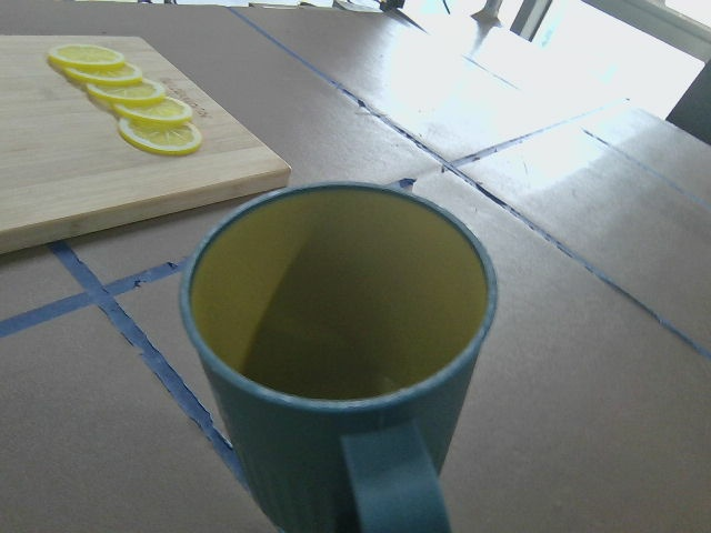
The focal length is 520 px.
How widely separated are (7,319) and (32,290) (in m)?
0.022

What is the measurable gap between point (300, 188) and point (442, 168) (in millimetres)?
432

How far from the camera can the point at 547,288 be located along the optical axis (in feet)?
1.480

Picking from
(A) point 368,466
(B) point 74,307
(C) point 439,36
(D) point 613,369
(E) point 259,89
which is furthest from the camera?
(C) point 439,36

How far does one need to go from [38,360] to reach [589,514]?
0.303 m

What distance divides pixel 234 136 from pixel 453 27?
2.632 feet

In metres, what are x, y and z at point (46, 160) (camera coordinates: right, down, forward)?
(-0.200, -0.070, 0.332)

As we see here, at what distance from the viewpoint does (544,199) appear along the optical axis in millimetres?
588

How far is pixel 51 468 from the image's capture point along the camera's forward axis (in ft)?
0.708

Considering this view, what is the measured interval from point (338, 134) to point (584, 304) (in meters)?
0.290

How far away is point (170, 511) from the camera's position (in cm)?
21.9

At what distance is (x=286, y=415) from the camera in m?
0.103

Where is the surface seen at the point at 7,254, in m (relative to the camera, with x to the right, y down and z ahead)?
(-0.194, -0.008, 0.287)

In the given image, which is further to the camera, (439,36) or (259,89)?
(439,36)

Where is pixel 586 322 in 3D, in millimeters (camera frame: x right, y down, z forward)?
(193, 45, 433)

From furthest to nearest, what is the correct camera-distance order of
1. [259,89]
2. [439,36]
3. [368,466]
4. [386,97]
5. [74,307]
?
[439,36] → [386,97] → [259,89] → [74,307] → [368,466]

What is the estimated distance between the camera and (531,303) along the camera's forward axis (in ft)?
1.396

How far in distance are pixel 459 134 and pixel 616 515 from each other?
468 millimetres

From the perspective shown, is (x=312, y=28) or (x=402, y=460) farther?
(x=312, y=28)

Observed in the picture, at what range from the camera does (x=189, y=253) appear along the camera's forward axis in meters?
0.336

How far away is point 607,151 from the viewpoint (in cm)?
79.9

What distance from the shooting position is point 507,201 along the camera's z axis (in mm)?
551

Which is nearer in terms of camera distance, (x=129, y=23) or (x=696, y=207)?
(x=129, y=23)
